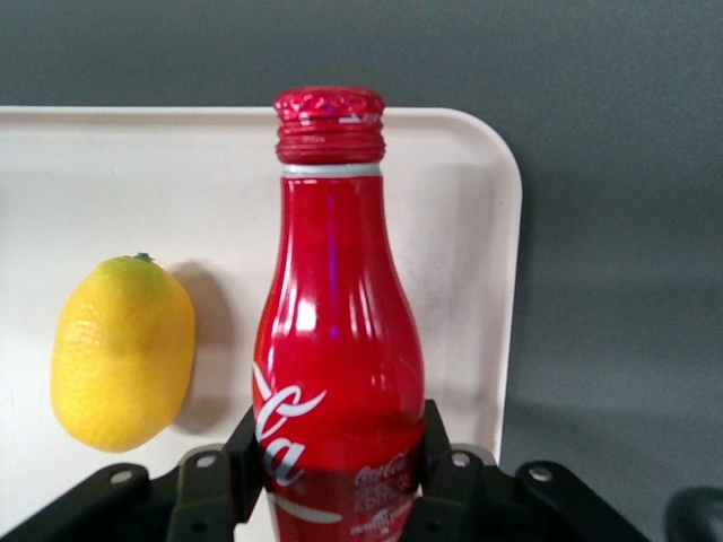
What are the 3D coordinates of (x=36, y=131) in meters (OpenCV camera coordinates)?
(-0.174, -0.074, 0.228)

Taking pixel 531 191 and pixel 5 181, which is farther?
pixel 5 181

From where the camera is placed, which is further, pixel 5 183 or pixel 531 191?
pixel 5 183

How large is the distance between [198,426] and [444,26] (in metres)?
0.222

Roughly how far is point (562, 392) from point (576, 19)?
160 mm

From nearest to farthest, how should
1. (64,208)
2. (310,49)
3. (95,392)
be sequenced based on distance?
(95,392)
(310,49)
(64,208)

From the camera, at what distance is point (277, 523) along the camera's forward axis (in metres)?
0.133

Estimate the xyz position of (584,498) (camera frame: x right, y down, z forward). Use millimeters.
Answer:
(45, 47, 90)

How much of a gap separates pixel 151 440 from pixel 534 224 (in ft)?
0.700

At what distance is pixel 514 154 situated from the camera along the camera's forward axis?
0.189 m

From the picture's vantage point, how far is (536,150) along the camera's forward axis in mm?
187

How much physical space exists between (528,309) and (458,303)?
0.030 meters

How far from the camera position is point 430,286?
0.194m

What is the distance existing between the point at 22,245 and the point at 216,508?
0.223m

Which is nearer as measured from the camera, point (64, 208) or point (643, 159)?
point (643, 159)

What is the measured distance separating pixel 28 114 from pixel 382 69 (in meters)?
0.186

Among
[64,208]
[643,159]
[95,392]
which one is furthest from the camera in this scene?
[64,208]

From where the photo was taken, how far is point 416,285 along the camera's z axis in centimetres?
19.5

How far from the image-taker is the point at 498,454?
0.622ft

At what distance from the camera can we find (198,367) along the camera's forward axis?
0.214 metres

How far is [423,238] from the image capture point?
0.638 feet

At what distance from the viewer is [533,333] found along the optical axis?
0.189 metres

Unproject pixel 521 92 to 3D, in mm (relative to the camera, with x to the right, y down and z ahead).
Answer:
(67, -78, 188)
